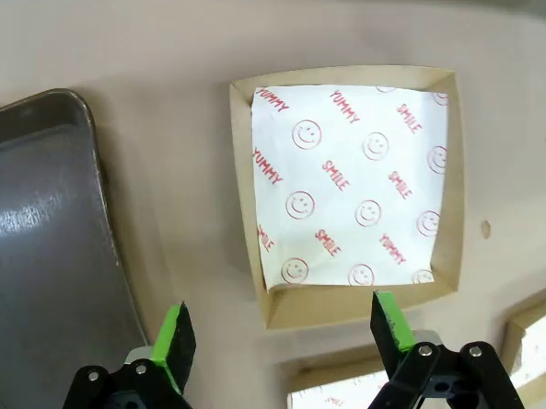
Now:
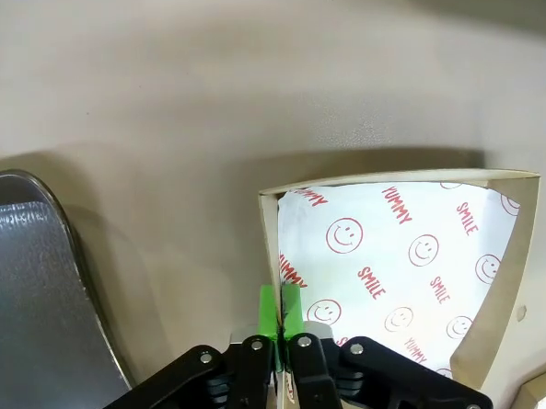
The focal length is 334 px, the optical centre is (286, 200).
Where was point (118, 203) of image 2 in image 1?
[141, 124]
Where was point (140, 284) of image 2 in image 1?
[153, 190]
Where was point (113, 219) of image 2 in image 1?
[136, 136]
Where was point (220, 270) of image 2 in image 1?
[216, 173]
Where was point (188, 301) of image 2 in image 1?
[190, 203]
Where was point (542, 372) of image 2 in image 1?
[527, 309]
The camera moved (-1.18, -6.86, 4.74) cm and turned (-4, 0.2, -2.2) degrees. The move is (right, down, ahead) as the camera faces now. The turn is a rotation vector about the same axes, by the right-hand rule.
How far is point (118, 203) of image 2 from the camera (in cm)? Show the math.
In image 1: (141, 124)
Lens distortion: too large to triangulate
Depth by eye: about 14.7 cm
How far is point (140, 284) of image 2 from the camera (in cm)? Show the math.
In image 1: (153, 190)
Lens distortion: too large to triangulate
Depth by eye: about 15.9 cm
